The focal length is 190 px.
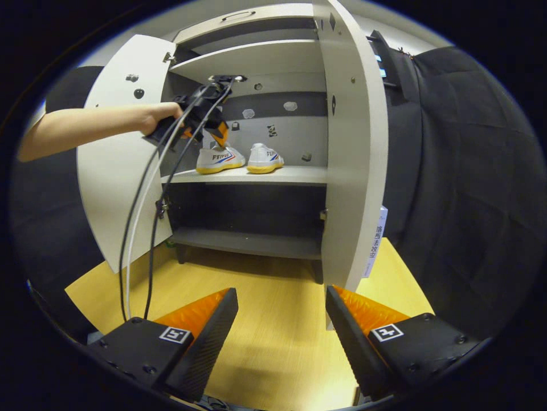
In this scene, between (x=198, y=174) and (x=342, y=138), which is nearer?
(x=342, y=138)

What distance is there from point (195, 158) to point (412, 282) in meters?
0.902

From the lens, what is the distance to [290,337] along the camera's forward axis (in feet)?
0.934

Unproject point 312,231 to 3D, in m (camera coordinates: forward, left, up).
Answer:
(0.527, -0.116, -0.088)

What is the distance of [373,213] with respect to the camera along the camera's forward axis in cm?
12.4

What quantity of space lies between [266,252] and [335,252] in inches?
9.09

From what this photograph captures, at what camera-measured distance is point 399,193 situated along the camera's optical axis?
76.6cm

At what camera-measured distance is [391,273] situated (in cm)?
44.9

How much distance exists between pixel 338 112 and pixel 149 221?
513 mm

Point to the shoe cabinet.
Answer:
[256,57]

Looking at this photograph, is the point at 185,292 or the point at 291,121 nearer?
the point at 185,292

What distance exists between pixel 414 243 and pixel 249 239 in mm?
872

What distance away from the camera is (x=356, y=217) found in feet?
0.477

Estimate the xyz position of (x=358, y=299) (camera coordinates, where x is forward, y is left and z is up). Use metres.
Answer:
(0.106, -0.062, -0.078)

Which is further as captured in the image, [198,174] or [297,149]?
[297,149]

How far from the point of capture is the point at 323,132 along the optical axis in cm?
56.8

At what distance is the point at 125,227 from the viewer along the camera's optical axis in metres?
0.323

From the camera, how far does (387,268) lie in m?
0.473
